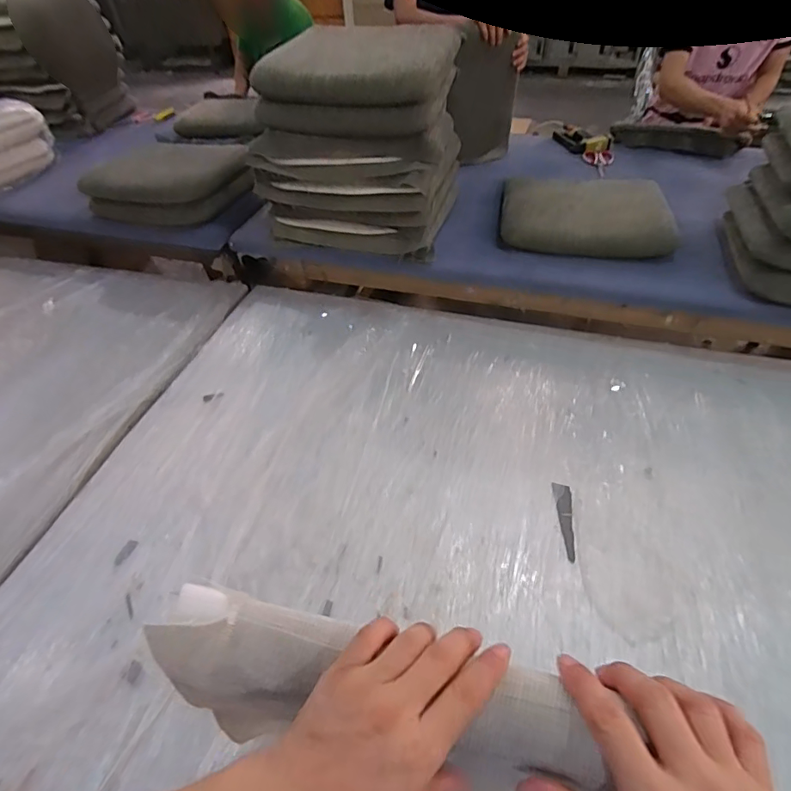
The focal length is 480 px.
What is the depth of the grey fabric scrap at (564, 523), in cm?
89.6
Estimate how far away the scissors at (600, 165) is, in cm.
164.6
